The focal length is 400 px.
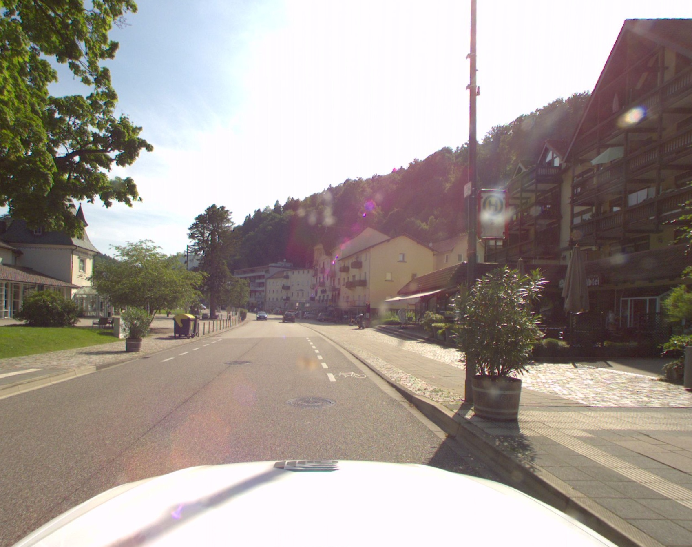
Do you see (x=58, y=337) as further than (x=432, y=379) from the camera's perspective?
Yes

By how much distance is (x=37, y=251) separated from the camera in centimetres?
4045

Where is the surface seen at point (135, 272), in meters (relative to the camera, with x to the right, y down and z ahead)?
(-16.11, -0.08, 28.45)

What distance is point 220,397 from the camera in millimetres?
6758

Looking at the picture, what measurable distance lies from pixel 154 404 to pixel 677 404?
8.22 meters

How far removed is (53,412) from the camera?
18.1 ft

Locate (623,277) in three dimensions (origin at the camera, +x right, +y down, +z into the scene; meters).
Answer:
(13.31, 0.32, 21.14)

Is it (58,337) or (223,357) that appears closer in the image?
(223,357)

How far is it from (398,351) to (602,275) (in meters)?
13.2

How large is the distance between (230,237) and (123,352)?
45.0 meters

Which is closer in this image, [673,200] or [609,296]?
[673,200]

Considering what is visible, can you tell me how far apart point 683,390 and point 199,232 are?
54580 millimetres

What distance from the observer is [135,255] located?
2329 cm

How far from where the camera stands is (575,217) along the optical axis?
3117cm

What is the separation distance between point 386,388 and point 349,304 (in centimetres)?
5940

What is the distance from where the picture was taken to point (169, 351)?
15459 mm

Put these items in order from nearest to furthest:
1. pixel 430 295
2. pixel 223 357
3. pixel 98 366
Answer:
pixel 98 366
pixel 223 357
pixel 430 295

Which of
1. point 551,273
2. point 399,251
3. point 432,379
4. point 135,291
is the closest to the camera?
point 432,379

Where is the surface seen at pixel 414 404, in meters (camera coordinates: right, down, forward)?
(1.12, 2.18, 6.66)

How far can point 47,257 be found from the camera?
4056 centimetres

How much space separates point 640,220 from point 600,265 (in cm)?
281

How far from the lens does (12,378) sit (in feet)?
24.3

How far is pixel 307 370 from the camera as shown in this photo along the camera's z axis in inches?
399
